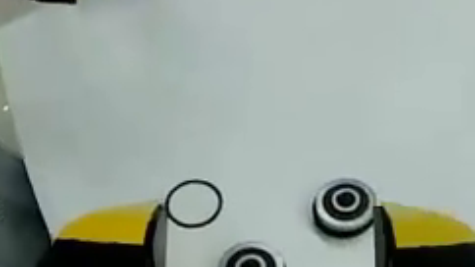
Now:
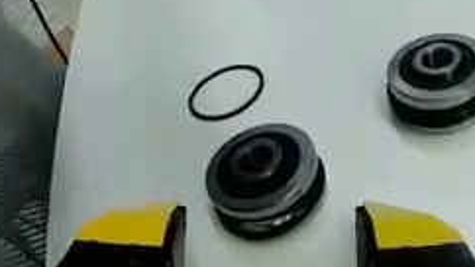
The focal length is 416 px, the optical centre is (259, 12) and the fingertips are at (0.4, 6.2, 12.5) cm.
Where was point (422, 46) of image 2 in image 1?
[335, 188]
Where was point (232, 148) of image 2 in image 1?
[232, 258]
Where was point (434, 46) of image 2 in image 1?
[343, 189]
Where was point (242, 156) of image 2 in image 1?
[241, 264]
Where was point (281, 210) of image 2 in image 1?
out of view
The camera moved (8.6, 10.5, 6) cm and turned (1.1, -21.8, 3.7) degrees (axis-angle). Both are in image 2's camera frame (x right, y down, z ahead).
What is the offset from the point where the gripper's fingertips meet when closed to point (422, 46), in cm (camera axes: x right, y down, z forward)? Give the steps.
Match in image 1: (335, 188)
Lens distortion: too large to triangulate
Depth by eye ≈ 16.2 cm
Right of the camera ≈ 6.7 cm
Down from the camera ≈ 1.4 cm
Offset = (right, down, depth) − fingertips = (6.7, 1.4, 16.2) − (0.4, 6.2, 12.5) = (6.3, -4.8, 3.7) cm
Is that point where the fingertips would close? no
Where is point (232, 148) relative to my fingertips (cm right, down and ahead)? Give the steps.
Match in image 1: (232, 258)
Lens distortion: significant, but it mostly cancels in the depth
With the camera's turn undone = (232, 258) rotated by (-1.1, 21.8, -3.7) degrees = (413, 280)
Shift in x = 413 − 232 = 181 px
Pixels from centre = 413 − 259 = 154 px
Depth = (focal length × move right − pixels from centre × move ahead) ÷ shift = (416 × 8.6 − 154 × 6) ÷ 181 = (3577.6 − 924) ÷ 181 = 2653.6 ÷ 181 = 14.7 cm
Right of the camera ≈ -1.0 cm
Down from the camera ≈ 5.0 cm
Offset = (right, down, depth) − fingertips = (-1.0, 5.0, 14.7) − (0.4, 6.2, 12.5) = (-1.4, -1.2, 2.2) cm
Is that point where the fingertips would close? no
